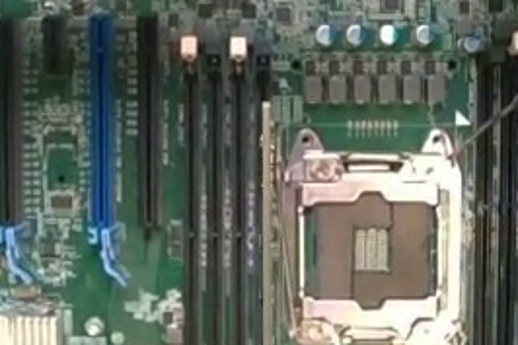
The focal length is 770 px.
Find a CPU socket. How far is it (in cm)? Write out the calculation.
Pixel: (370, 221)
Opposite edges: (284, 247), (459, 249)
Size in pixels = sqrt((459 - 284)**2 + (249 - 247)**2) = 175 px
True size ~ 7.6 cm
Depth = focal length * true size / size in pixels = 770 * 7.6 / 175 = 33.4 cm
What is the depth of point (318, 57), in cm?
33.5
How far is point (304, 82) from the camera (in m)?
0.333
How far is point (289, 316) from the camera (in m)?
0.338
